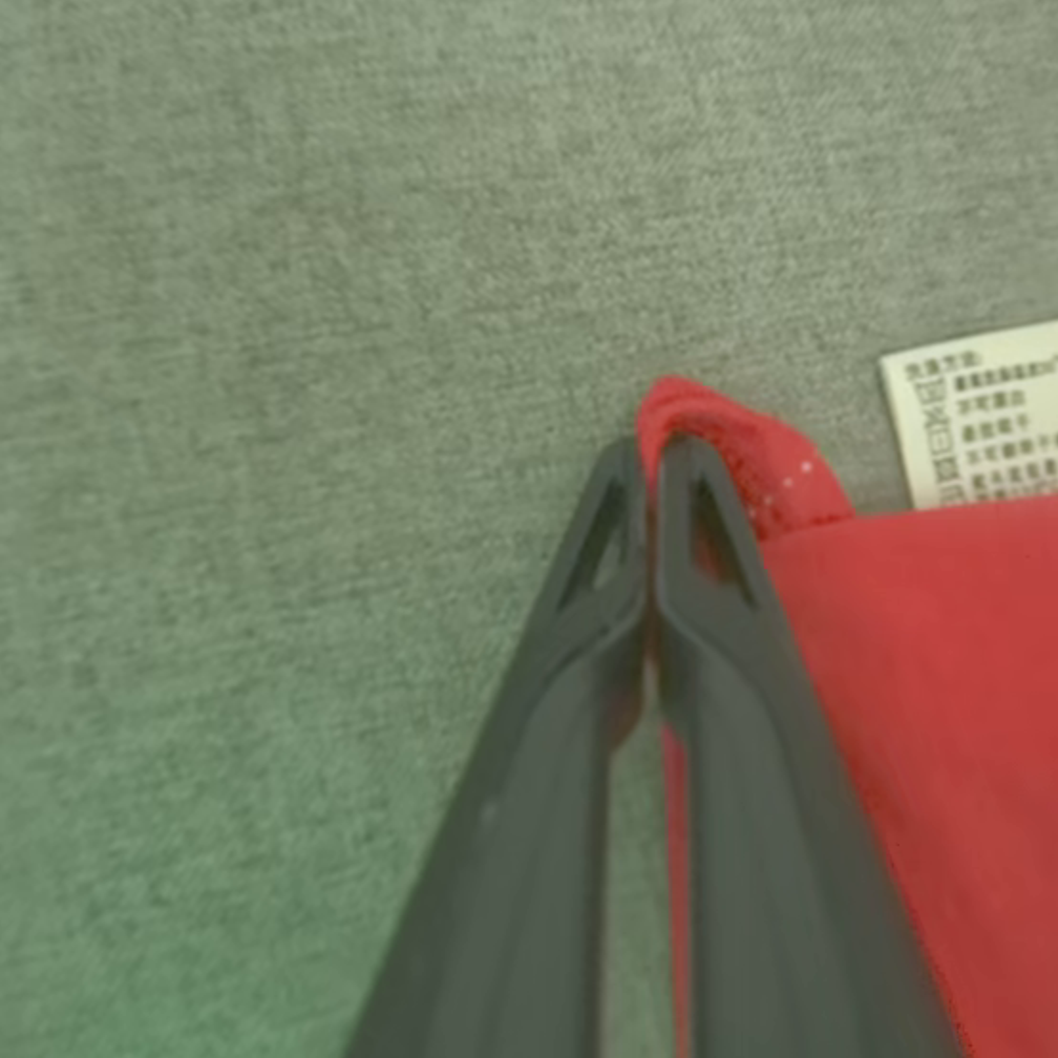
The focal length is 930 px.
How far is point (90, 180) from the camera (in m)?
0.099
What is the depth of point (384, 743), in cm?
9.8
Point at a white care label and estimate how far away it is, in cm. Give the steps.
Position in the image: (999, 413)
Endpoints: (985, 333), (1012, 497)
Span in the image = √((1012 - 985)² + (497 - 333)²) = 166 px
True span ≈ 2.0 cm
Distance from the camera = focal length × true span / span in the image = 930 × 2.0 / 166 = 11.2 cm
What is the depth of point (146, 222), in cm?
9.9
